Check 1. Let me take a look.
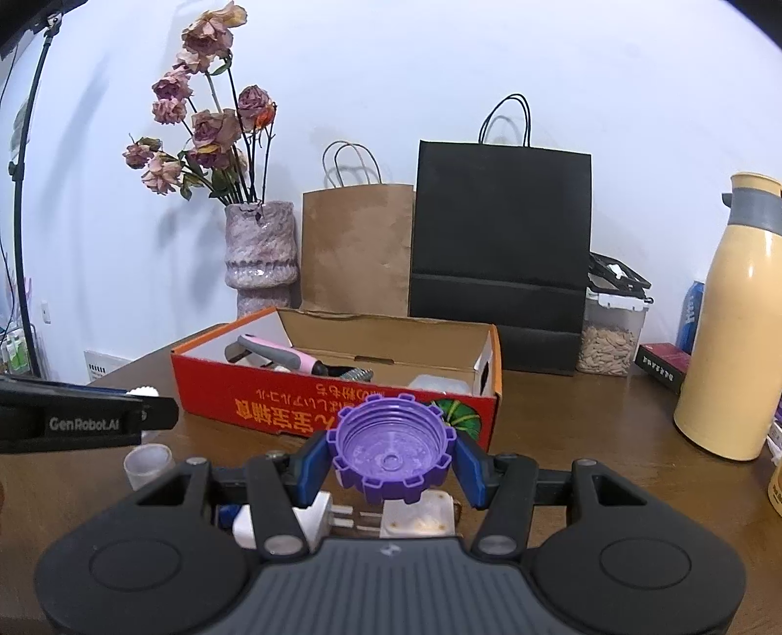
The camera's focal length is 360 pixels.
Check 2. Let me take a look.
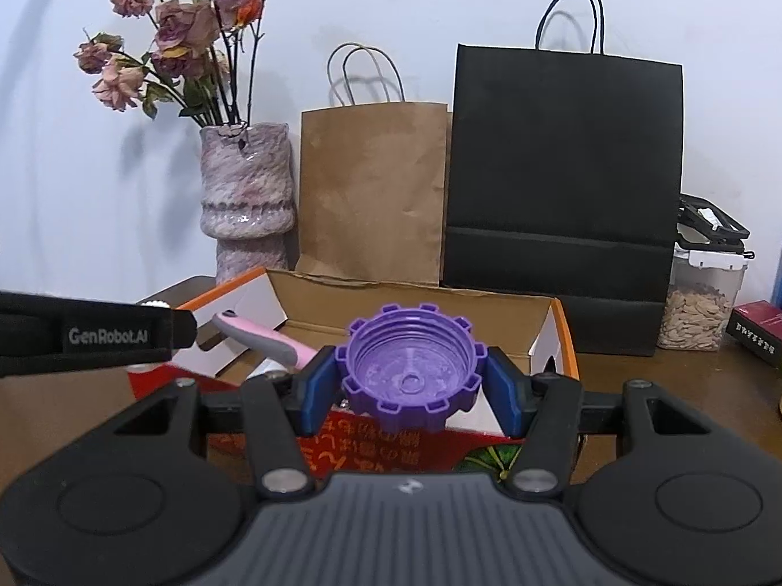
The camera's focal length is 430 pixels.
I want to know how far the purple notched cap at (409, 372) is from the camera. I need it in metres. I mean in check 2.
approx. 0.144 meters
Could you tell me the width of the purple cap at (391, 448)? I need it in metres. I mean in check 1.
approx. 0.045 meters
